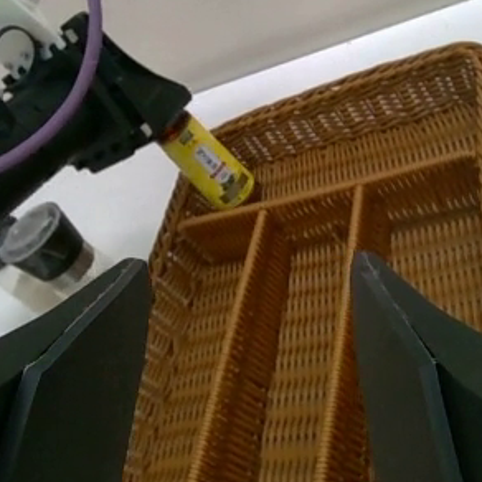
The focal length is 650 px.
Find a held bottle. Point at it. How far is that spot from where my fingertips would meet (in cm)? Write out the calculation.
Where the fingertips would meet: at (248, 270), depth ≈ 14.9 cm
Held bottle: at (205, 162), depth ≈ 52.5 cm
Ahead = object depth − fingertip depth = 52.5 − 14.9 = 37.6 cm
Right of the fingertips ≈ -4.7 cm
Down from the fingertips ≈ -3.8 cm
Straight-line distance = √(ahead² + right² + down²) = √(37.6² + (-4.7)² + (-3.8)²) = 38.1 cm
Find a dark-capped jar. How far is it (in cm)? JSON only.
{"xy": [42, 253], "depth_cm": 52.0}
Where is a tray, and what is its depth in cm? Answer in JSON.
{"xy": [434, 231], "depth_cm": 47.0}
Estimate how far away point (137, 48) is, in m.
0.86
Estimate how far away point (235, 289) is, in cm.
54.1
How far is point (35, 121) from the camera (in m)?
0.39
